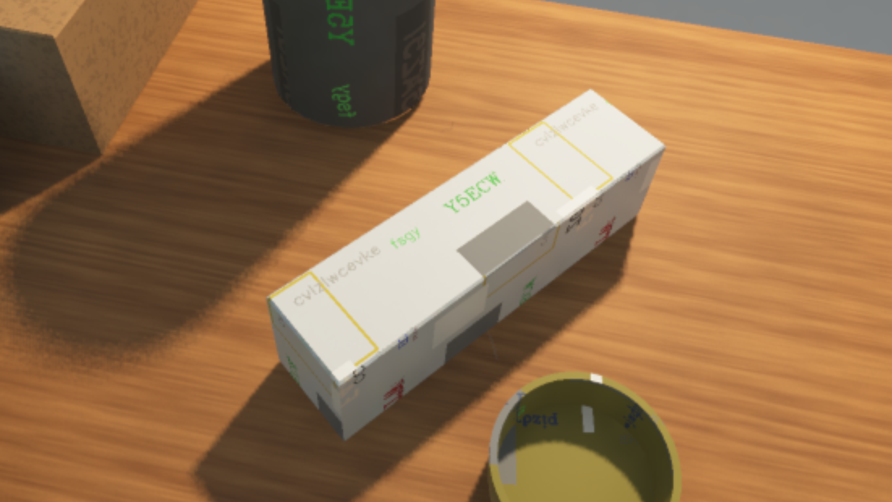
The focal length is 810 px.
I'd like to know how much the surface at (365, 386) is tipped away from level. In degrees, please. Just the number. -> 90
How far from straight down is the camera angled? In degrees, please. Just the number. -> 34
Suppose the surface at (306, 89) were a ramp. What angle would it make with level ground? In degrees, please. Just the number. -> 90
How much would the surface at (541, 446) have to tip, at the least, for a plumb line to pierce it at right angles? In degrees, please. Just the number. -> 0
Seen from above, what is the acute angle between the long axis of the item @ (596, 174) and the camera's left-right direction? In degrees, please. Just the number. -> 41
